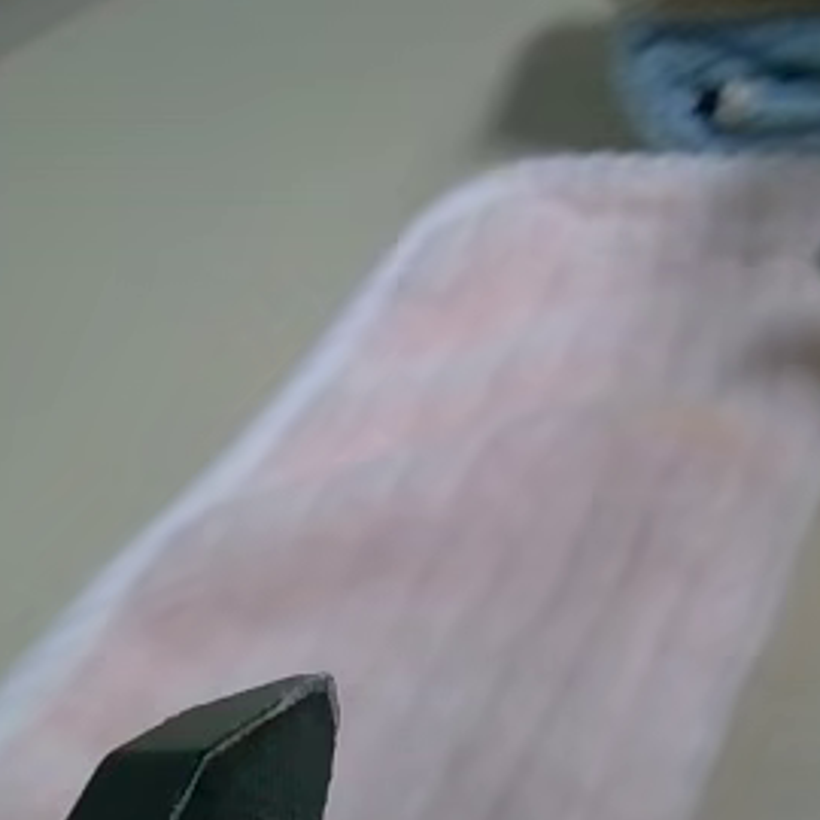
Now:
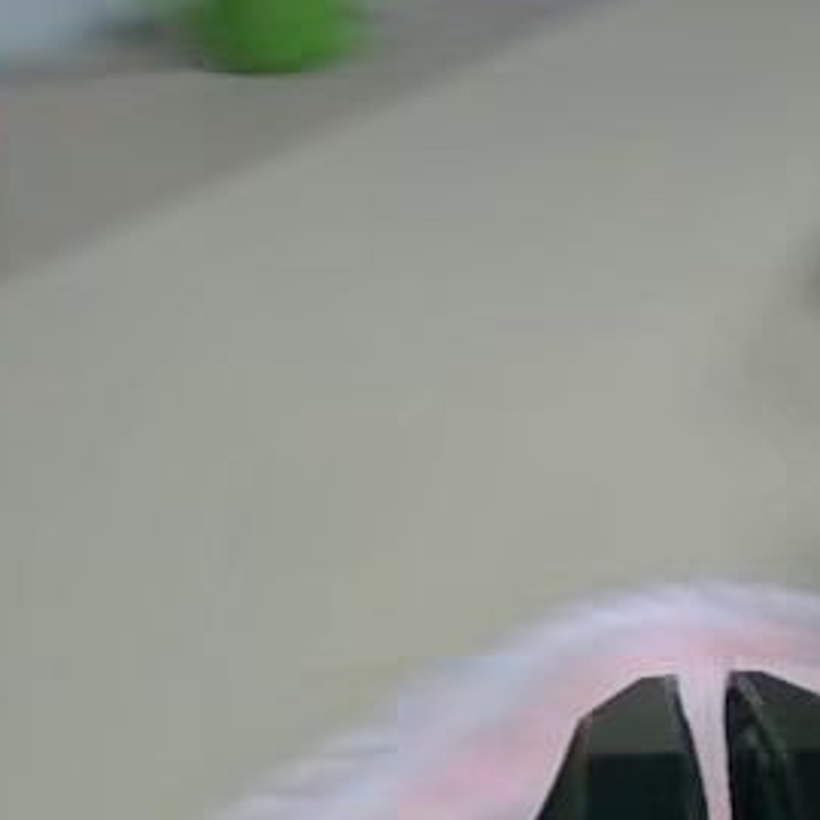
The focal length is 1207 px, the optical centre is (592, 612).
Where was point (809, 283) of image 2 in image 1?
[479, 134]
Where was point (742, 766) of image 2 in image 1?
on the gripper
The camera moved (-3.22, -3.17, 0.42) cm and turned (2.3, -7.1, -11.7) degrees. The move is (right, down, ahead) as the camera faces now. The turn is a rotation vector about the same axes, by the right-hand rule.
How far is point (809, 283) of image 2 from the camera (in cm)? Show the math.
In image 1: (479, 134)
Lens distortion: small
Corrected for the turn = (479, 134) rotated by (-2.3, 7.1, 11.7) degrees = (721, 191)
Shift in y = 191 − 283 = -92 px
Pixels from centre = 191 − 612 = -421 px
Depth = (focal length × move down − pixels from centre × move ahead) / shift = (1207 × (-3.17) − (-421) × 0.42) / (-92) = (-3826.19 − (-176.82)) / (-92) = -3649.37 / (-92) = 39.7 cm
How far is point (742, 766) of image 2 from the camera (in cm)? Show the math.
In image 1: it moves with the camera, so can't triangulate
Estimated depth ≈ 8.5 cm
